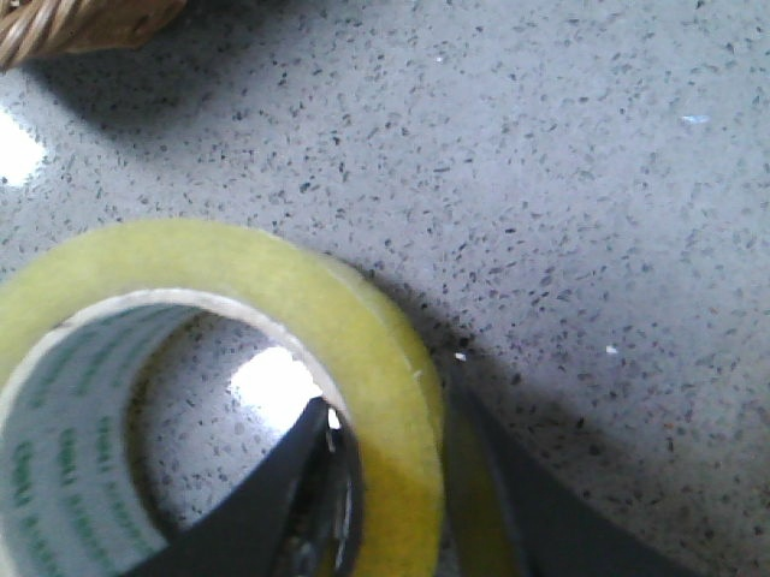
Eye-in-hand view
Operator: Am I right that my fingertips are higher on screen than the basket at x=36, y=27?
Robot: no
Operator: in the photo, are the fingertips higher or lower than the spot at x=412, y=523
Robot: higher
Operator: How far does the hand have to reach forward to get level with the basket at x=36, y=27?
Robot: approx. 4.2 centimeters
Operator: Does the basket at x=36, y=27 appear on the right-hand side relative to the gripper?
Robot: no
